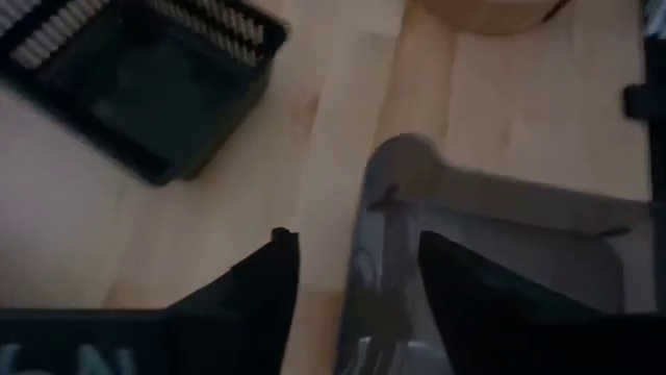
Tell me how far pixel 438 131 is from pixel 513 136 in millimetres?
62

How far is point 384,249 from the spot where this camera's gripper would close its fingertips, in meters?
0.120

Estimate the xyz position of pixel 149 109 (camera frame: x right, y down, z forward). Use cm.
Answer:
(-13.0, -5.6, 23.4)

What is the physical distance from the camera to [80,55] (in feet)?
0.782

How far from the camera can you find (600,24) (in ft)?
1.012

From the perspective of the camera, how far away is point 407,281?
0.222 metres

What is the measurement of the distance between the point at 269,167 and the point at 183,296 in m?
0.097

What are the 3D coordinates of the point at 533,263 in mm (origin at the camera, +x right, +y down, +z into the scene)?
(139, 51, 235)

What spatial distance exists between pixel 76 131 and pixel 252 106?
0.105 m

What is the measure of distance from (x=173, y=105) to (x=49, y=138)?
0.266 feet

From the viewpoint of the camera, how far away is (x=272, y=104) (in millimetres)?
247

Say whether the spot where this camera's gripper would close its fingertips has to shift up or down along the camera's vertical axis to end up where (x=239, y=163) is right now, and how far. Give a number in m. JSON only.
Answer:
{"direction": "up", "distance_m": 0.038}

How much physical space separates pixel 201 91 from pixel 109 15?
3.64 inches

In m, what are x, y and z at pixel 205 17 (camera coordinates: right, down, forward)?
(-0.091, -0.121, 0.234)

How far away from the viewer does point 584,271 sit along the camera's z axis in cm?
23.8

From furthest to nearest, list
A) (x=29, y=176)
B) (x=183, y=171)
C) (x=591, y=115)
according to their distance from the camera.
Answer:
(x=591, y=115)
(x=29, y=176)
(x=183, y=171)

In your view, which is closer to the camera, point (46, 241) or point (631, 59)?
point (46, 241)

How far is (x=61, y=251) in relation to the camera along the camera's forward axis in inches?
7.99

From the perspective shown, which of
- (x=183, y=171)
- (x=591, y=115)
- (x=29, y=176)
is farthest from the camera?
(x=591, y=115)

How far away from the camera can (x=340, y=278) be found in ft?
0.713

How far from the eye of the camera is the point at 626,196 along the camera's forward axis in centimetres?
26.0

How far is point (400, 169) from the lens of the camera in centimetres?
24.4

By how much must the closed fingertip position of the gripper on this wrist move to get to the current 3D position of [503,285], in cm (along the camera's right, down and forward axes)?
(2.5, 0.1, -4.0)

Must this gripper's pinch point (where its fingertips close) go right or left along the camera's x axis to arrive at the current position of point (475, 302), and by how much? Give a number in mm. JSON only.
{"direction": "right", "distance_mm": 21}

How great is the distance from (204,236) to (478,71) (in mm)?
247

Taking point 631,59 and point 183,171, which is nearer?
point 183,171
